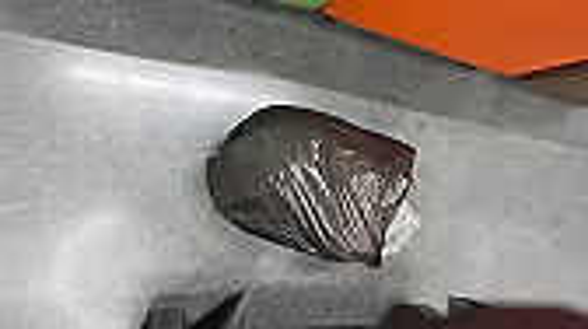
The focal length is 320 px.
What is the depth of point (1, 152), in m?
0.52
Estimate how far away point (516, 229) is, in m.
1.04
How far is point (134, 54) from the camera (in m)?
0.60
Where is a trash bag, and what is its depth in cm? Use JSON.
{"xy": [292, 187], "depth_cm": 48.5}
